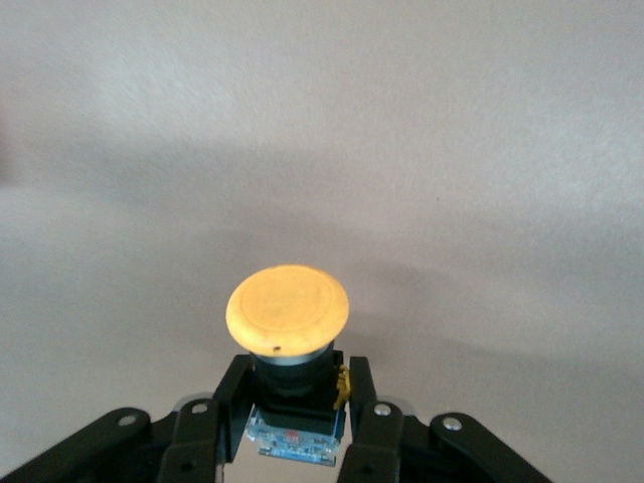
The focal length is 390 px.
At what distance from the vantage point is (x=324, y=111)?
0.19m

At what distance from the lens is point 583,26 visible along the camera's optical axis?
0.16 meters

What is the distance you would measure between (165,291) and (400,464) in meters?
0.17

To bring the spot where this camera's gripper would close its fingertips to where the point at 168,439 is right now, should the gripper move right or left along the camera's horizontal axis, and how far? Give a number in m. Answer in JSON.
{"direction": "left", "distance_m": 0.033}

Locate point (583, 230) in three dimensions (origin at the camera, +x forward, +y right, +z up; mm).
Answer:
(180, 120, 7)

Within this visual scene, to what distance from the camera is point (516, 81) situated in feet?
0.56

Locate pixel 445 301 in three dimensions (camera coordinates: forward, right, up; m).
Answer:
(0.198, 0.061, -0.028)

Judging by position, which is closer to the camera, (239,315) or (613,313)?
(239,315)

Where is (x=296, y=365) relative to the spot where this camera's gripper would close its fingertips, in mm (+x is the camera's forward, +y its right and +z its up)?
(-40, 1, 24)

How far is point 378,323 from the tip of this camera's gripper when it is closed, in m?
0.06

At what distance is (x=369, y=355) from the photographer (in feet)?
0.69

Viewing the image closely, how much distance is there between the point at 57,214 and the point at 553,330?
0.907ft

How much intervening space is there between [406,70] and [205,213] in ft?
0.40

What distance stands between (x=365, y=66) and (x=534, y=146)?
8.5cm

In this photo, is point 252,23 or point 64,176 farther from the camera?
point 64,176

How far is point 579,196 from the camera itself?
178 mm

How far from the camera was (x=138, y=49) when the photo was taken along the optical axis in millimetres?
196

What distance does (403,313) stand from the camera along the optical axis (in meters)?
0.20

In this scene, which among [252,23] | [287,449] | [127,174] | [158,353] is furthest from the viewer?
[158,353]

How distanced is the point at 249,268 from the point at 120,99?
111 mm

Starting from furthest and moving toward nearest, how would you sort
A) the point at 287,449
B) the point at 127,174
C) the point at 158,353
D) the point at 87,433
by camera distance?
the point at 158,353
the point at 127,174
the point at 287,449
the point at 87,433

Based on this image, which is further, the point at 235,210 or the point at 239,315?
the point at 235,210

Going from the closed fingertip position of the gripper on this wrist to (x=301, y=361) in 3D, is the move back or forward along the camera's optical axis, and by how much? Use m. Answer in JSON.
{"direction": "back", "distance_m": 0.041}

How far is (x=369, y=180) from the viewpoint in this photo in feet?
0.63

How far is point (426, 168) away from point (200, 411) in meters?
0.14

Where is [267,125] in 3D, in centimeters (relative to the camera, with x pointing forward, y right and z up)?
(19.3, -2.9, 6.0)

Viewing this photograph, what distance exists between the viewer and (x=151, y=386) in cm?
23.8
